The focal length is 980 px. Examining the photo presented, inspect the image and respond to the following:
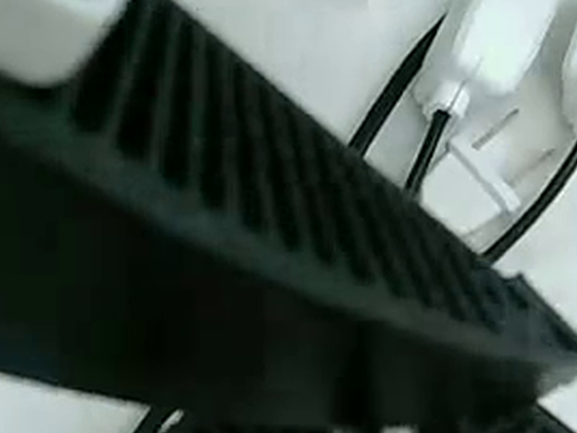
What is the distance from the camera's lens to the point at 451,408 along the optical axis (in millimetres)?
97

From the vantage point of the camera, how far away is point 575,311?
22.5 cm

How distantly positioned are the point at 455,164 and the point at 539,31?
42 mm

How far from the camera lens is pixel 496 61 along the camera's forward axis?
0.246 metres

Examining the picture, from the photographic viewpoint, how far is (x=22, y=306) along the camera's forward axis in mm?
71

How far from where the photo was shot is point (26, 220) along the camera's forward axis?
6.6 centimetres

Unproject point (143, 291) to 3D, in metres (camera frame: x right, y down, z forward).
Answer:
(-0.010, 0.005, 0.072)

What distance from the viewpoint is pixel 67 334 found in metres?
0.074

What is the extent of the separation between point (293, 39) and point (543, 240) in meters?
0.096

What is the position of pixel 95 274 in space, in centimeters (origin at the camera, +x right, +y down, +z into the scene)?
(-1.3, 0.4, 7.0)

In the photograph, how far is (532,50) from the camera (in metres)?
0.251

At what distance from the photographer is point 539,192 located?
243mm

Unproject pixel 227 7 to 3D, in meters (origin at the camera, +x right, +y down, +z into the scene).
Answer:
(-0.018, -0.062, 0.293)

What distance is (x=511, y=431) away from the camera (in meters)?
0.103
